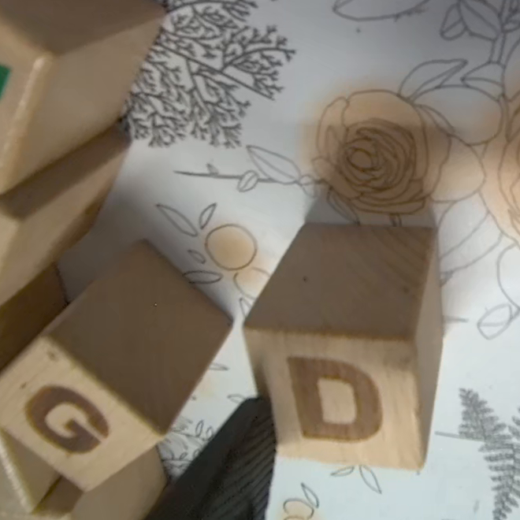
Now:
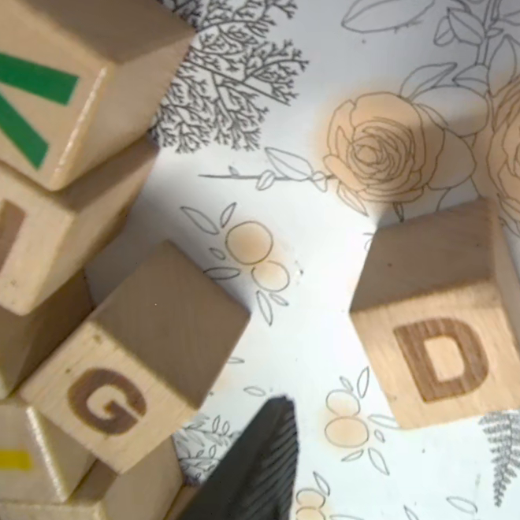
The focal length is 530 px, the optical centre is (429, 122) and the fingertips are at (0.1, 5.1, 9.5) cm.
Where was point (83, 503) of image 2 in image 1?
[50, 514]
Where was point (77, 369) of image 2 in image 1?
[33, 385]
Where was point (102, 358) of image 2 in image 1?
[59, 375]
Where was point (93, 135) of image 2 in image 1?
[37, 132]
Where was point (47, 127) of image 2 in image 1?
out of view
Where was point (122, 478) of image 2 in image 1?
[88, 495]
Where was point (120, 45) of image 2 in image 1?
[61, 31]
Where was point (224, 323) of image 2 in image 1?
[201, 334]
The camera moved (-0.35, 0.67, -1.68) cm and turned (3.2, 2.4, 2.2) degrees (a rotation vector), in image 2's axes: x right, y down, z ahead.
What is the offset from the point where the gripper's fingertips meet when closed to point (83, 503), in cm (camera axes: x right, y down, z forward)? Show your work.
In image 1: (50, 514)
Lens distortion: small
With the camera's turn undone = (50, 514) rotated by (-3.2, -2.4, -2.2) degrees = (14, 592)
Disparity in y = 592 − 503 = 89 px
Pixels from centre = 592 − 122 = 470 px
Depth = (focal length × move down − pixels from centre × move ahead) / disparity = (530 × 0.67 − 470 × (-1.68)) / 89 = (355.1 − (-789.6)) / 89 = 1144.7 / 89 = 12.9 cm
Right of the camera ≈ -8.5 cm
Down from the camera ≈ 8.7 cm
From the fingertips = (right, down, depth) − fingertips = (-8.5, 8.7, 12.9) − (0.1, 5.1, 9.5) = (-8.6, 3.6, 3.4) cm
Is that point where the fingertips would close? no
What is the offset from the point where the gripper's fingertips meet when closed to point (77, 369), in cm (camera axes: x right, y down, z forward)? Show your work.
In image 1: (33, 385)
Lens distortion: small
With the camera's turn undone = (33, 385) rotated by (-3.2, -2.4, -2.2) degrees = (-4, 449)
Disparity in x = -4 − 77 = -81 px
Pixels from centre = -4 − 429 = -433 px
Depth = (focal length × move right − pixels from centre × move ahead) / disparity = (530 × (-0.35) − (-433) × (-1.68)) / (-81) = (-185.5 − 727.44) / (-81) = -912.94 / (-81) = 11.3 cm
Right of the camera ≈ -7.5 cm
Down from the camera ≈ 4.9 cm
From the fingertips = (right, down, depth) − fingertips = (-7.5, 4.9, 11.3) − (0.1, 5.1, 9.5) = (-7.6, -0.2, 1.8) cm
Is that point where the fingertips would close? no
